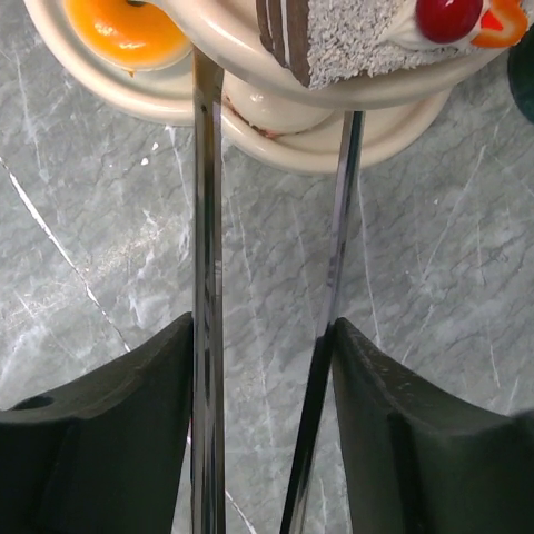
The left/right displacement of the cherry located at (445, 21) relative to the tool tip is 40 millimeters to the right.
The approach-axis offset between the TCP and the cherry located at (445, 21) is 20 millimeters.
